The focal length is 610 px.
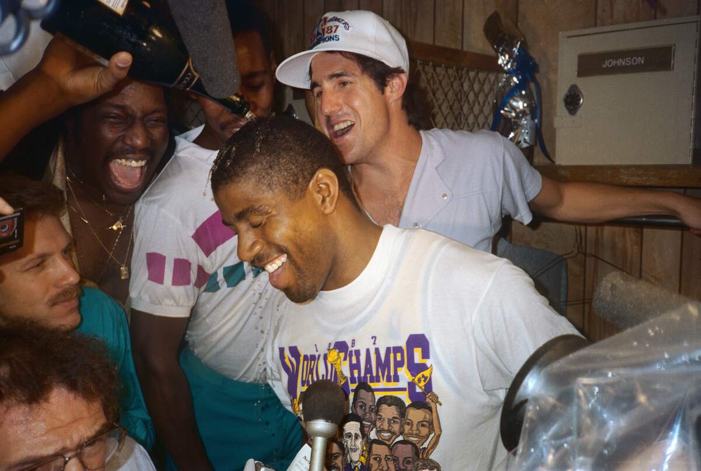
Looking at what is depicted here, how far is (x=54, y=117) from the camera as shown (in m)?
0.89

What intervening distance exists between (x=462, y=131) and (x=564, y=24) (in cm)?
51

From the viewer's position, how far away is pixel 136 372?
102 cm

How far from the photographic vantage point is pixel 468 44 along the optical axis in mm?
1617

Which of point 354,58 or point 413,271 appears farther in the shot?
point 354,58

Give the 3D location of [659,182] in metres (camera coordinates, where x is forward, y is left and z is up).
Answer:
(1.38, -0.69, 0.12)

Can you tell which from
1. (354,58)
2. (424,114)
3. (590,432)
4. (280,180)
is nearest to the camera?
(590,432)

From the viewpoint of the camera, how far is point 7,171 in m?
0.84

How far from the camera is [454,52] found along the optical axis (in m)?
1.53

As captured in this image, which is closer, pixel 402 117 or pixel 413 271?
pixel 413 271

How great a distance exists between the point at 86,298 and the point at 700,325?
2.70 ft

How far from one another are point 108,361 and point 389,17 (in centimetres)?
100

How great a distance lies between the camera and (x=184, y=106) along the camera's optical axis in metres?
1.04

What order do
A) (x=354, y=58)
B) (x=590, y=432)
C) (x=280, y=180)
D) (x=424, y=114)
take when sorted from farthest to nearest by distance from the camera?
(x=424, y=114)
(x=354, y=58)
(x=280, y=180)
(x=590, y=432)

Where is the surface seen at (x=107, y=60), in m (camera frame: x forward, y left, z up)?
(0.91, 0.36, 0.26)

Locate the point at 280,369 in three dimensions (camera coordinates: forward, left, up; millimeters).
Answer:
(1105, 126, -242)

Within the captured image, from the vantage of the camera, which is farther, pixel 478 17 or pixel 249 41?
pixel 478 17

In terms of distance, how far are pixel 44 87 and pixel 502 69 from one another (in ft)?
3.88

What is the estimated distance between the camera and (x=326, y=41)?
1.18 m

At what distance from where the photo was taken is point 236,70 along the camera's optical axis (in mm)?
1055

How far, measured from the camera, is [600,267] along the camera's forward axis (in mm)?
1704

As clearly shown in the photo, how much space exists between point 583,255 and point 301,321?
988 mm

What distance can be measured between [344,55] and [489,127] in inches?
24.4
